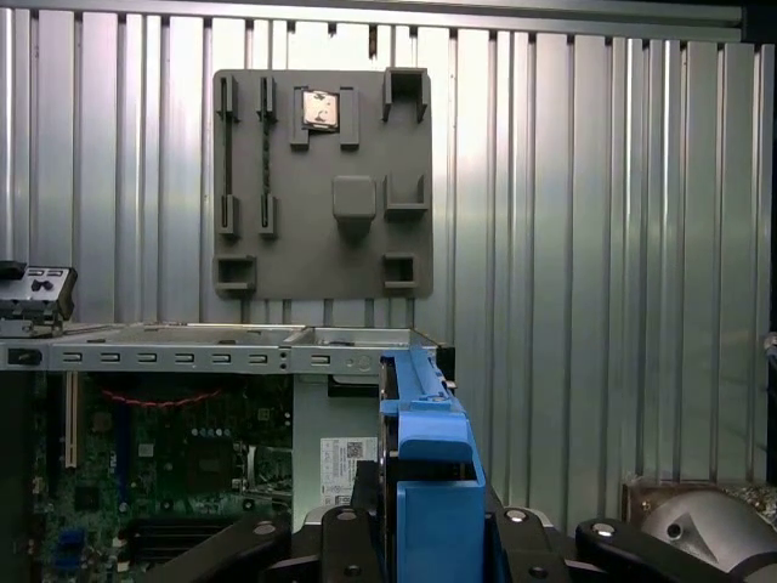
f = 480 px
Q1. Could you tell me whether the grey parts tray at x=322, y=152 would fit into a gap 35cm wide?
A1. Yes.

